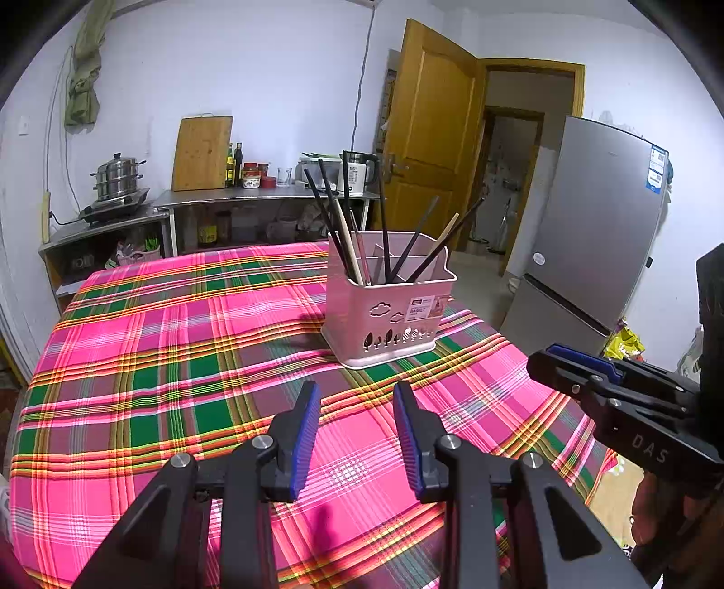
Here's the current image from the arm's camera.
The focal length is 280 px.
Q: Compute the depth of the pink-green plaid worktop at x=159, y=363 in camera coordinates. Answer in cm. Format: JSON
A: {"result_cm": 27.4}
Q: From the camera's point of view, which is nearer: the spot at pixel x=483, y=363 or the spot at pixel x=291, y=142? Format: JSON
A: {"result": "spot at pixel x=483, y=363"}
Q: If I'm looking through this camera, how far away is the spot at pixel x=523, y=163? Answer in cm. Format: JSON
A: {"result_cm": 275.6}
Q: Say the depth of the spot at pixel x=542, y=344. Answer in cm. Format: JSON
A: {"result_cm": 102.8}
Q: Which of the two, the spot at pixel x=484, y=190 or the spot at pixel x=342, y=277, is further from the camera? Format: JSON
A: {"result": "spot at pixel x=484, y=190"}
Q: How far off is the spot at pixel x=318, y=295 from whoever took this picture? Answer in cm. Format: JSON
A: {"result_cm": 46.5}
